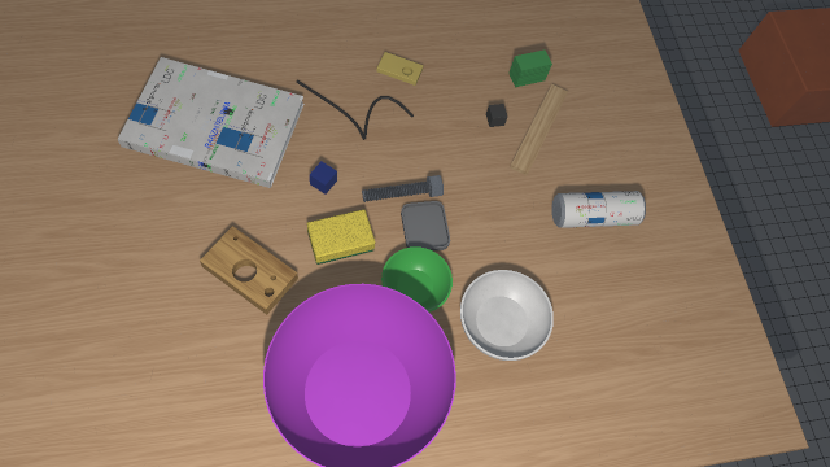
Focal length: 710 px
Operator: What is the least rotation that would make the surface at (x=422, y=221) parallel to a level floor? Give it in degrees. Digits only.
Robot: 0
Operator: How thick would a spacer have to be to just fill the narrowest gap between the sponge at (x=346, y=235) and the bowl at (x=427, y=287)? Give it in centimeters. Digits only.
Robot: 3.2
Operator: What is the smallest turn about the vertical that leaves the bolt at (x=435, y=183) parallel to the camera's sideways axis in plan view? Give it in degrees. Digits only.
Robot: 12
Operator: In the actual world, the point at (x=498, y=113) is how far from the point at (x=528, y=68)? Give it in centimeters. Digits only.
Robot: 9.6
